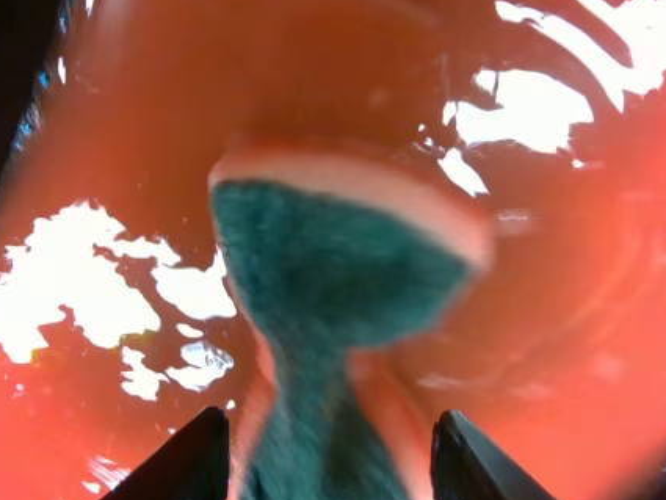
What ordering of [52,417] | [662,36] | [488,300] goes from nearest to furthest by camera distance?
[662,36], [488,300], [52,417]

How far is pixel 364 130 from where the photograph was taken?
0.341ft

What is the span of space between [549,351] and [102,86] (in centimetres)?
11.6

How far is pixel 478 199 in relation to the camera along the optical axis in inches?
4.23

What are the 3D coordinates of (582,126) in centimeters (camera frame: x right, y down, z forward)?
(4.9, -2.5, 10.1)

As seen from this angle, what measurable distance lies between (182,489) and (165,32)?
0.269 ft

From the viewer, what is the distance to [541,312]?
118 millimetres

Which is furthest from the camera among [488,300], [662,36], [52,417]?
[52,417]

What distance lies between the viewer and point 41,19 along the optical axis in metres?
0.09

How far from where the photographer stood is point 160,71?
0.10 m

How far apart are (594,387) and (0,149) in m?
0.15

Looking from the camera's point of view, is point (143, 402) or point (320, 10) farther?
point (143, 402)

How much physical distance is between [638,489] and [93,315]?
0.482 ft

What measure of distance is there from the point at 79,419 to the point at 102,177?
70 millimetres

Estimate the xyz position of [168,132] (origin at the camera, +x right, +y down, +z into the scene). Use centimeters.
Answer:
(-3.5, -2.5, 10.7)

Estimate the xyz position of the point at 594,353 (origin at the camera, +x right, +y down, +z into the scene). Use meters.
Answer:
(0.063, 0.025, 0.122)

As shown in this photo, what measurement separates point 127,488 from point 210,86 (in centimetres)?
7.4

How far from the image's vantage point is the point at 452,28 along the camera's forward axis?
0.314 feet

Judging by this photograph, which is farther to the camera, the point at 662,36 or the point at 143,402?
the point at 143,402

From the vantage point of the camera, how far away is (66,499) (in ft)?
0.49

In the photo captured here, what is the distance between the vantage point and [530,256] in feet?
0.37

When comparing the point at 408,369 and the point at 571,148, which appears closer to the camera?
the point at 571,148

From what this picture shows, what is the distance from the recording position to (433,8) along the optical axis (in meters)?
0.10
